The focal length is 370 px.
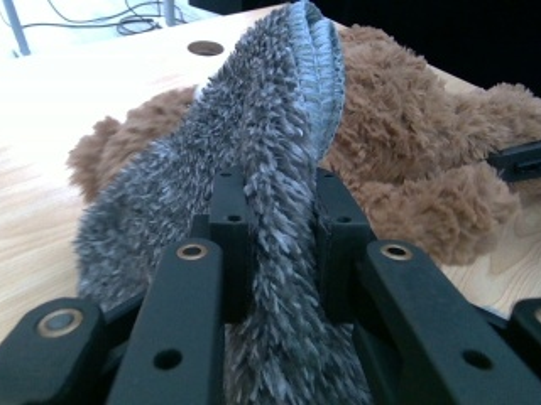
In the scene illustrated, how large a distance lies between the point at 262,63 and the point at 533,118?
23.8 cm

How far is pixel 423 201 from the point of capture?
202mm

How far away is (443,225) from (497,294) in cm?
10.9

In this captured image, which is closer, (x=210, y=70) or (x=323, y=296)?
(x=323, y=296)

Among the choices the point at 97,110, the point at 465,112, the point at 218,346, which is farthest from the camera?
the point at 97,110

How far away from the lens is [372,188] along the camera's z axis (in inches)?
8.36

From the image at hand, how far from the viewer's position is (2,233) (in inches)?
9.62

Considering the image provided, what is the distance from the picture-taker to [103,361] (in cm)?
6.0

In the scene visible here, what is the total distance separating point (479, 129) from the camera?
0.829 feet

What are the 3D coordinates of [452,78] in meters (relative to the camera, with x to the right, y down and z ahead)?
(0.244, -0.168, 0.507)

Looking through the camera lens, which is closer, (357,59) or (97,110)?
(357,59)

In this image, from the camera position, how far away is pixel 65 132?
330 millimetres

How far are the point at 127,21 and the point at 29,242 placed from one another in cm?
215.5

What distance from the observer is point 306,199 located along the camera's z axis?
3.68 inches

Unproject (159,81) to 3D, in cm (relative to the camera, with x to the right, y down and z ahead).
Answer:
(-12.7, -13.8, 41.2)

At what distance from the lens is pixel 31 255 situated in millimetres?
236

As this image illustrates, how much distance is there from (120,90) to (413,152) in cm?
31.3

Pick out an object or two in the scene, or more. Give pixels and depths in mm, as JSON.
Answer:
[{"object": "fuzzy grey cloth", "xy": [256, 169], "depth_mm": 99}]
